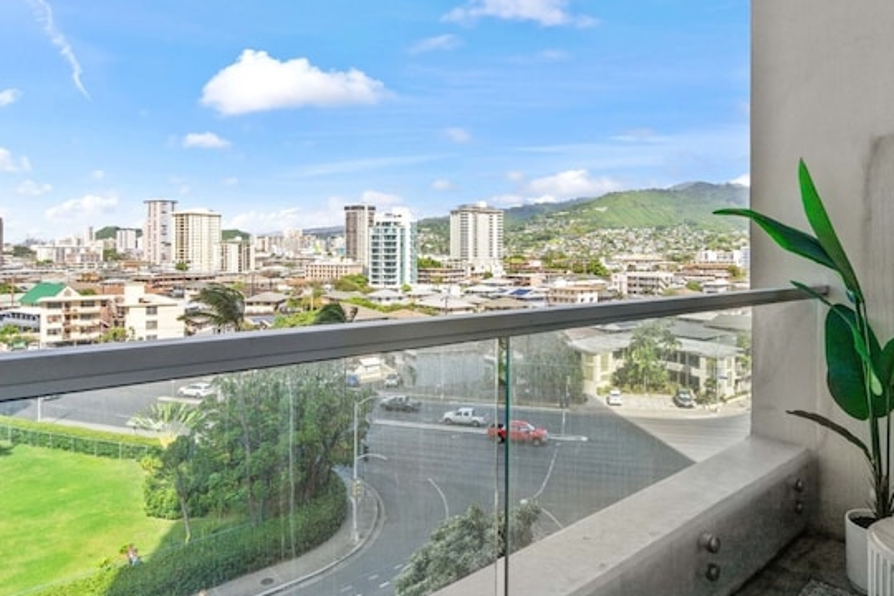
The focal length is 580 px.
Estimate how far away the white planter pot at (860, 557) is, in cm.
234.4
